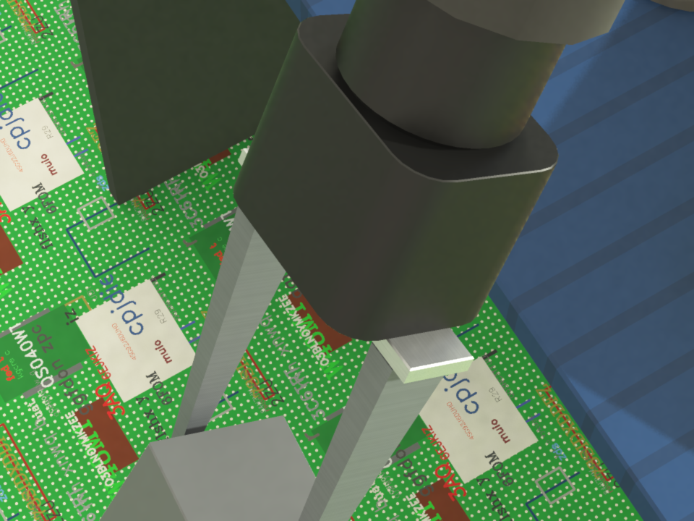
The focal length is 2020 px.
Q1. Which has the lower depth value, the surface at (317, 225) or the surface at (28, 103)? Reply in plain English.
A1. It looks like the surface at (317, 225) is nearer.

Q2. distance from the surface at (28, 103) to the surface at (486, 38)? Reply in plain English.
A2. About 171.9 cm.

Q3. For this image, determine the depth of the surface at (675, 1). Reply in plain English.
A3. Roughly 116.3 cm from the viewpoint.

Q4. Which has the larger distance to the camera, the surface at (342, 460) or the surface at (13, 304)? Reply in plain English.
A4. That would be the surface at (13, 304).

